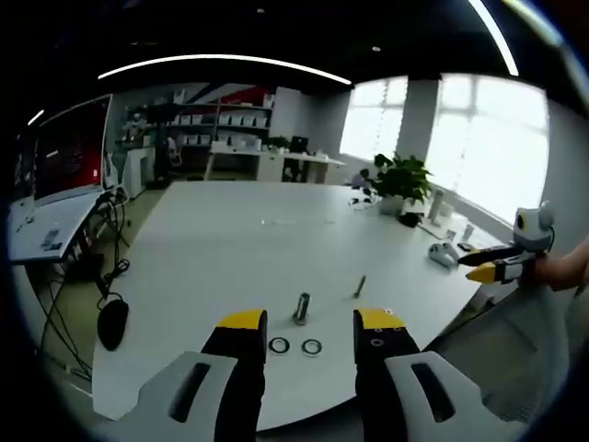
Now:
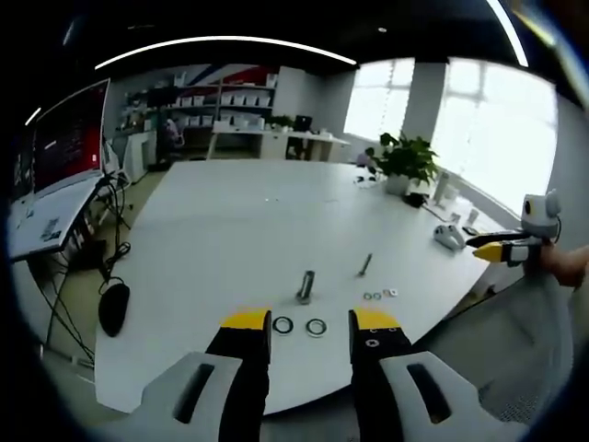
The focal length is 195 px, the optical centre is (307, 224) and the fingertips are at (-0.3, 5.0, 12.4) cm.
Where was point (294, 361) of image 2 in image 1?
[291, 379]
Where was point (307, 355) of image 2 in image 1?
[304, 373]
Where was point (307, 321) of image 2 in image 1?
[303, 342]
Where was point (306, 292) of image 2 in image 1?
[302, 313]
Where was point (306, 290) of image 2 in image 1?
[301, 312]
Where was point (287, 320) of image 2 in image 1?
[283, 340]
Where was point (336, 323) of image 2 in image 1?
[331, 342]
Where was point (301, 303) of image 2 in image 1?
[297, 324]
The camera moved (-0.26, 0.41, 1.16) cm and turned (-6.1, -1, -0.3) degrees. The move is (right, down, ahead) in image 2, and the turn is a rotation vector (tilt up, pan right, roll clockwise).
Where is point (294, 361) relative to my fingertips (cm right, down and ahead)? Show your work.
In image 1: (291, 379)
Lens distortion: too large to triangulate
Estimated depth: about 23.7 cm
Right of the camera: about -1.9 cm
Down from the camera: about 20.4 cm
From the fingertips = (right, down, depth) - fingertips = (-1.9, 20.4, 23.7) - (-0.3, 5.0, 12.4) = (-1.6, 15.4, 11.3) cm
Between the fingers? no
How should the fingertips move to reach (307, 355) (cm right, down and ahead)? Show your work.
In image 1: (304, 373)
Lens distortion: too large to triangulate
Estimated depth: about 24.8 cm
Right of the camera: about 0.0 cm
Down from the camera: about 20.0 cm
From the fingertips = (right, down, depth) - fingertips = (0.0, 20.0, 24.8) - (-0.3, 5.0, 12.4) = (0.3, 15.0, 12.4) cm
Between the fingers? no
